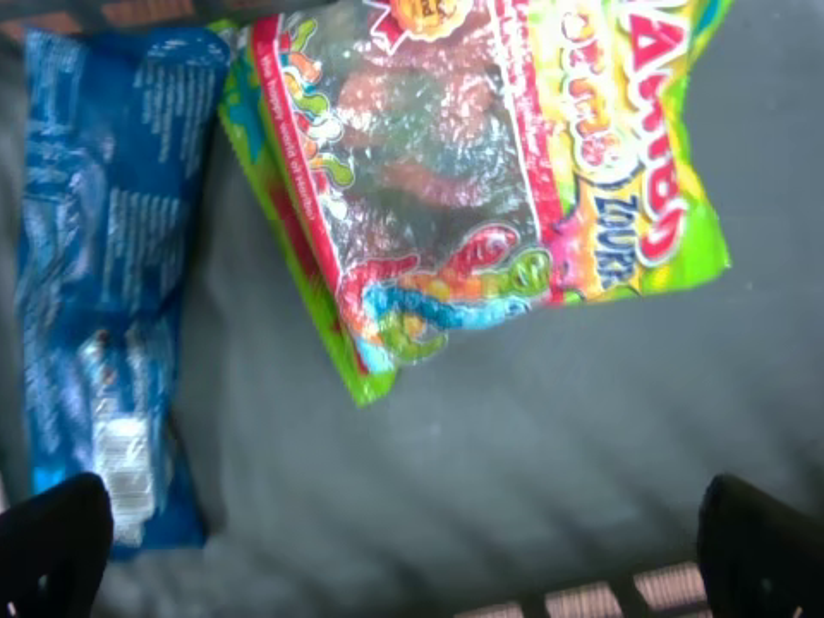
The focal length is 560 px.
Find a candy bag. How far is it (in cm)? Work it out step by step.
Pixel: (472, 117)
Opposite edges: (293, 202), (679, 111)
Size in the image = sqrt((679 - 293)**2 + (202 - 111)**2) = 397 px
Physical size ~ 13.0 cm
Distance = focal length * physical size / size in the image = 560 * 13.0 / 397 = 18.3 cm
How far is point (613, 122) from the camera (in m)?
0.175
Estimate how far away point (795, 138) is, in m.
0.222
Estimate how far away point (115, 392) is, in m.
0.179
